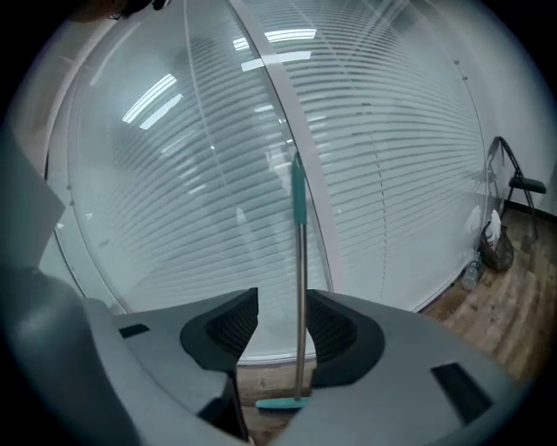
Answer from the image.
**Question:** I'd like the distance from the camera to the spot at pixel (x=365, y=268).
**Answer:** Roughly 27.6 cm.

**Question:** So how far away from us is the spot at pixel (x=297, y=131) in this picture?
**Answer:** Maybe 19.2 cm.

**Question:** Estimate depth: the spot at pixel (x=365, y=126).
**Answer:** The camera is 19.5 cm from the spot at pixel (x=365, y=126).

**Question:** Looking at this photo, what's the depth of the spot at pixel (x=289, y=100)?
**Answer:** Around 17.5 cm.

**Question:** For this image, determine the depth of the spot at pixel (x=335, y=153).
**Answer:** I'd say 21.1 cm.

